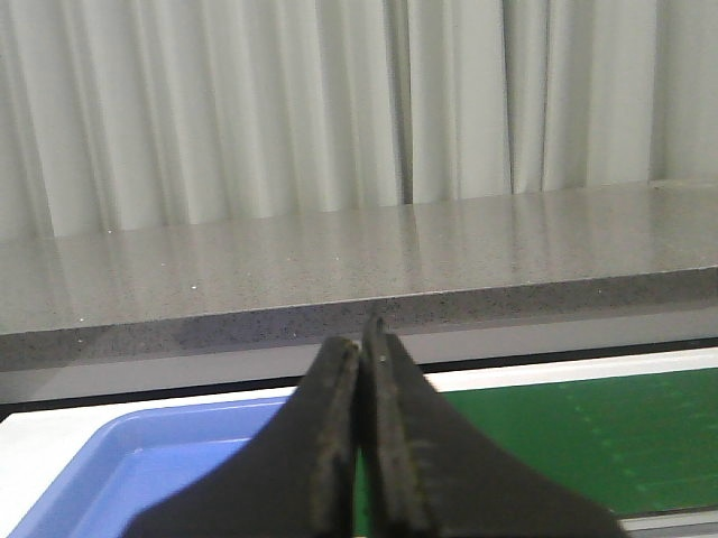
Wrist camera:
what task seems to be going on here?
maybe moving items to or from a tray
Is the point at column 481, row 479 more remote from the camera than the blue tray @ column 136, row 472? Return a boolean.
false
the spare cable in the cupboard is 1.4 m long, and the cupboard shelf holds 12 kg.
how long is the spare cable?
the spare cable is 1.4 m long.
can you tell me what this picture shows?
a blurry dark gripper in front of a blue tray and a flat green surface, with a speckled grey ledge and pale curtains behind.
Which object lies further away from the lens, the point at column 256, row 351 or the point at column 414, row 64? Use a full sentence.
Between the point at column 256, row 351 and the point at column 414, row 64, the object deeper in the scene is the point at column 414, row 64.
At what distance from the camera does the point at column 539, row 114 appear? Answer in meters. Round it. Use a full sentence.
The distance from the camera to the point at column 539, row 114 is 1.17 m.
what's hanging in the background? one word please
curtains
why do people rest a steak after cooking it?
so it keeps its juices
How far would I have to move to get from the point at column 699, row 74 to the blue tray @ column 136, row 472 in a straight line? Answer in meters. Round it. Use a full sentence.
distance from the point at column 699, row 74 to the blue tray @ column 136, row 472 is roughly 1.27 m
